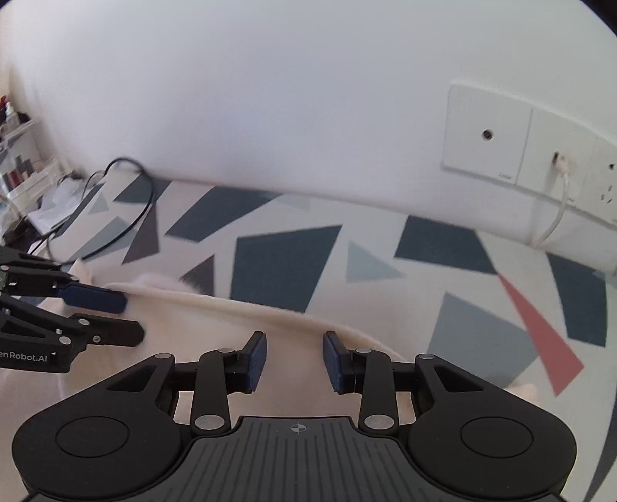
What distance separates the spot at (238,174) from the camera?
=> 368 mm
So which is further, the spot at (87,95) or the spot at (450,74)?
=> The spot at (87,95)
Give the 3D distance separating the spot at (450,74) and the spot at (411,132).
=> 76 mm
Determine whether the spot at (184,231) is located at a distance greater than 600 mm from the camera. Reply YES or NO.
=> NO
